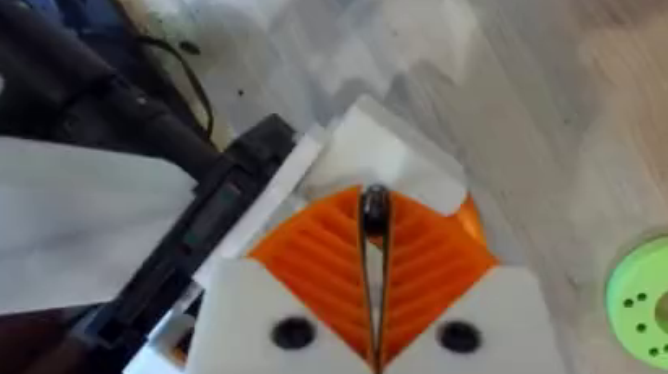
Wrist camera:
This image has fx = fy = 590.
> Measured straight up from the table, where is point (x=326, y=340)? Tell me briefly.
Its height is 30 cm.
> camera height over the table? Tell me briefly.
The camera is at 38 cm.
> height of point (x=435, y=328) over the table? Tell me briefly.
Its height is 29 cm.
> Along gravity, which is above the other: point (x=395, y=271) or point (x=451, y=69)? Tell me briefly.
It's point (x=395, y=271).
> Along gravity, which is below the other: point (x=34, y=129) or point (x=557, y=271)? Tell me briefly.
It's point (x=557, y=271).
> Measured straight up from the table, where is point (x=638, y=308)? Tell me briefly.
It's 2 cm up.
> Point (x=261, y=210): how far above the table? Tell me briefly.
Its height is 19 cm.
